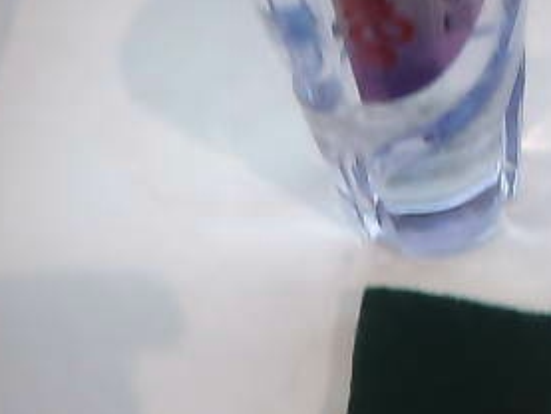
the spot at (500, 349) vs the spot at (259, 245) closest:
spot at (500, 349)
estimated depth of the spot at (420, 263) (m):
0.31
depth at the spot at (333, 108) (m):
0.22
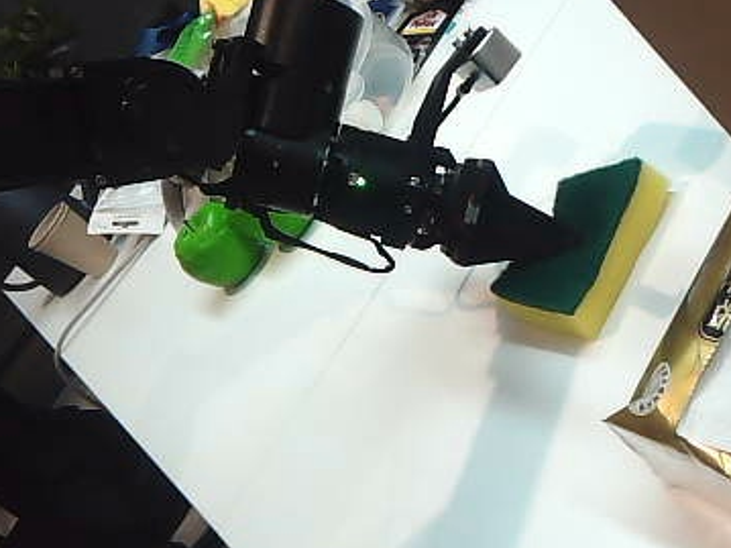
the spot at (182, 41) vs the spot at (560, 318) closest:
spot at (560, 318)
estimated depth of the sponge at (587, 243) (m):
0.51
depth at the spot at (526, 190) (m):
0.64
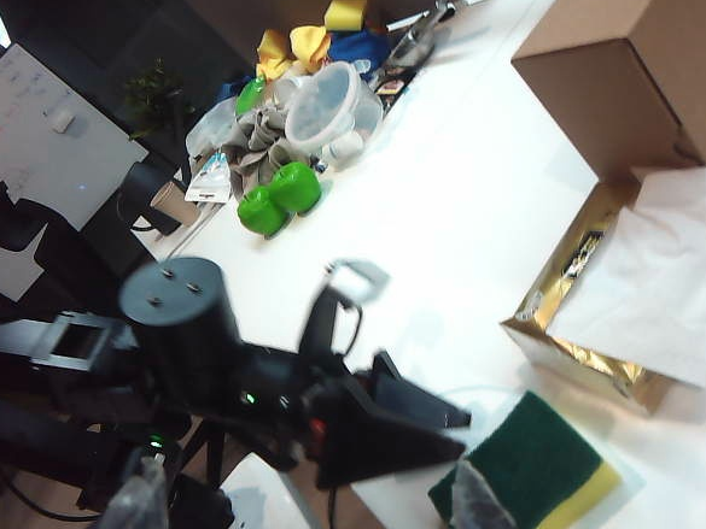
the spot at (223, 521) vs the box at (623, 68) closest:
box at (623, 68)
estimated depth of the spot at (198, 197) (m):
1.33
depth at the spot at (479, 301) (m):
0.50
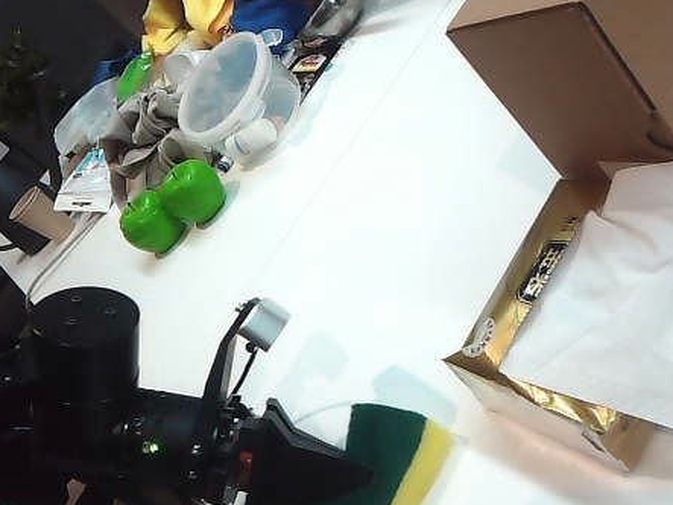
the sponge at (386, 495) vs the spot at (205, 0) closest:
sponge at (386, 495)
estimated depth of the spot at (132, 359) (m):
0.40
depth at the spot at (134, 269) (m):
0.98
